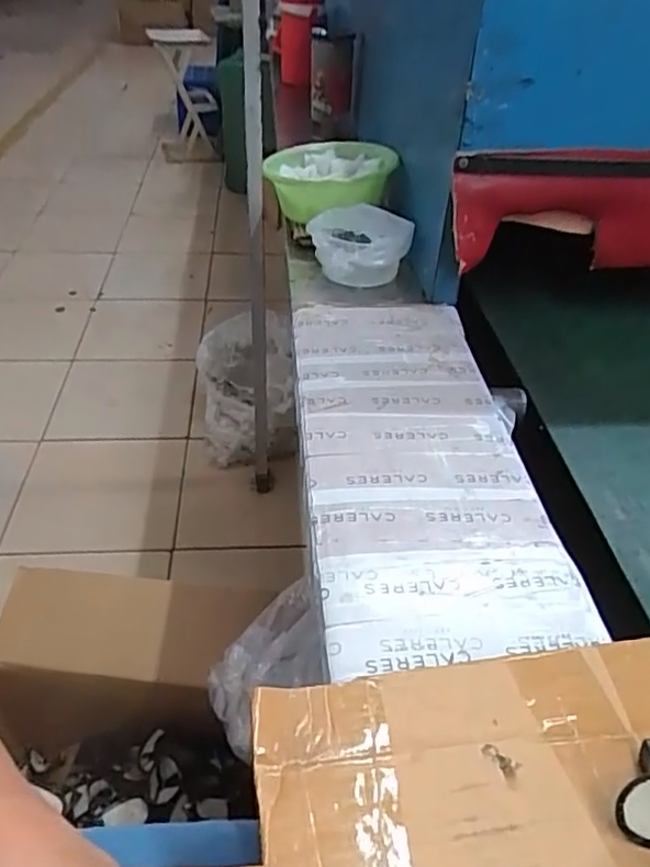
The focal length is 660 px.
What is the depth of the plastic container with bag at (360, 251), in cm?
83.2
